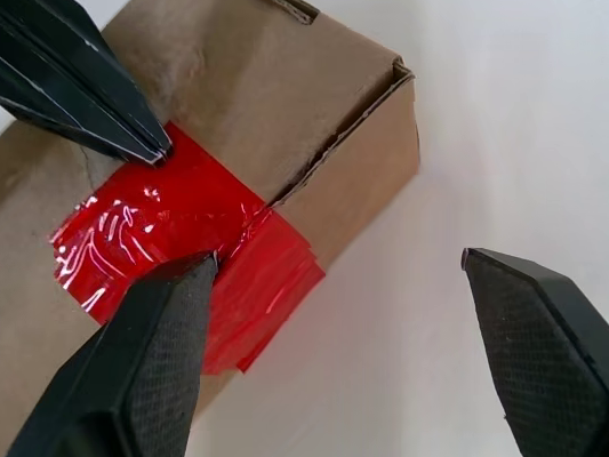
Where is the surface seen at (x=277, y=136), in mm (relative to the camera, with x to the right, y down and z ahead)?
(-7, -22, 109)

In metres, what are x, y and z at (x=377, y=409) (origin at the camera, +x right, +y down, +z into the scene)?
(0.020, 0.051, 0.124)

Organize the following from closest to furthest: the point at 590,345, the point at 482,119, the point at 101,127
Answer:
the point at 590,345 → the point at 101,127 → the point at 482,119

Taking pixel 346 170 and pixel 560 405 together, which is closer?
pixel 560 405

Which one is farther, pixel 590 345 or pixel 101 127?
pixel 101 127

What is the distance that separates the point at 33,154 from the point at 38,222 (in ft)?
0.07

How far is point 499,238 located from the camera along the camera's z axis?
0.13 meters

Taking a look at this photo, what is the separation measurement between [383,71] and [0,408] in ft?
0.40

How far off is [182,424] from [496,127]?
12.9 cm

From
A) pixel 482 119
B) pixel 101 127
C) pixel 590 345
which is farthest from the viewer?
pixel 482 119

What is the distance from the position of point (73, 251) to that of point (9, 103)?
0.129ft

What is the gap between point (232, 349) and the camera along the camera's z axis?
0.12 m

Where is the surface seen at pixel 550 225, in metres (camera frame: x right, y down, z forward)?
(0.073, -0.001, 0.131)

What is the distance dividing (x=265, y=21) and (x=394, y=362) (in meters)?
0.10

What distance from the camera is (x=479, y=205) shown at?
13.9 centimetres

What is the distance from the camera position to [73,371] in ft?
0.20

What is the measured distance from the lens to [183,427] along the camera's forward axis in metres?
0.08

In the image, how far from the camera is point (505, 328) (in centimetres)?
8.2

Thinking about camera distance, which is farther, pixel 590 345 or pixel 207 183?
pixel 207 183

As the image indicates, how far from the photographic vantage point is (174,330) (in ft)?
0.24

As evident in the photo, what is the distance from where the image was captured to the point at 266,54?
0.12m

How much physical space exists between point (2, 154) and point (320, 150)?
0.10m

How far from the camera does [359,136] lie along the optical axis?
0.11 metres
